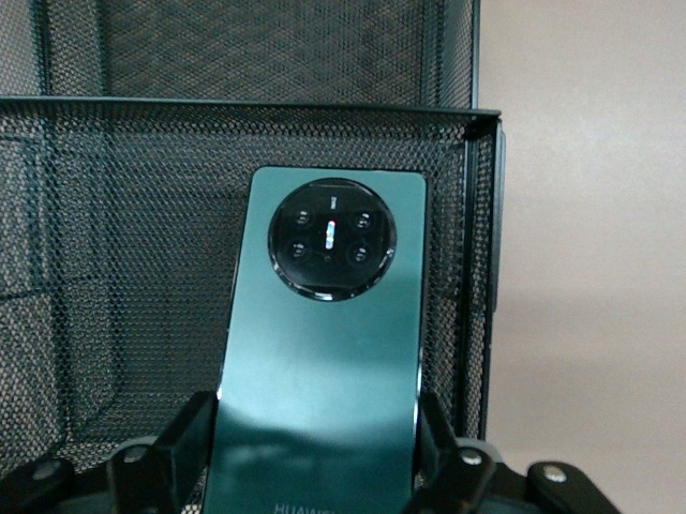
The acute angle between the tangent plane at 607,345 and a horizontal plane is 0°.
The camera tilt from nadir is 6°.
